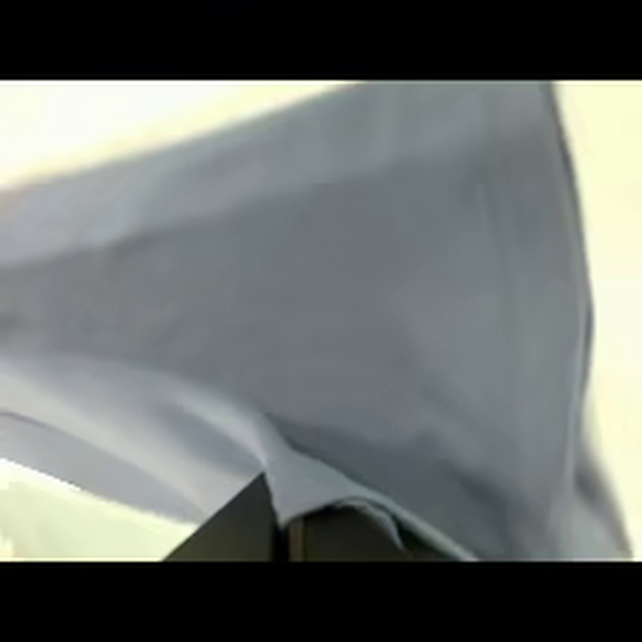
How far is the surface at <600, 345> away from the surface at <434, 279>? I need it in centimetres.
Approximately 5.6 cm.
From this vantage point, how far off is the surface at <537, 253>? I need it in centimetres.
Roughly 19.8 cm.
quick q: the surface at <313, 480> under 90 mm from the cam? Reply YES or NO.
NO.
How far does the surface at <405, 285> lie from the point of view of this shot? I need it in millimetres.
It's about 231 mm away.
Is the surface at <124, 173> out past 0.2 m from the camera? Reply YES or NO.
YES.
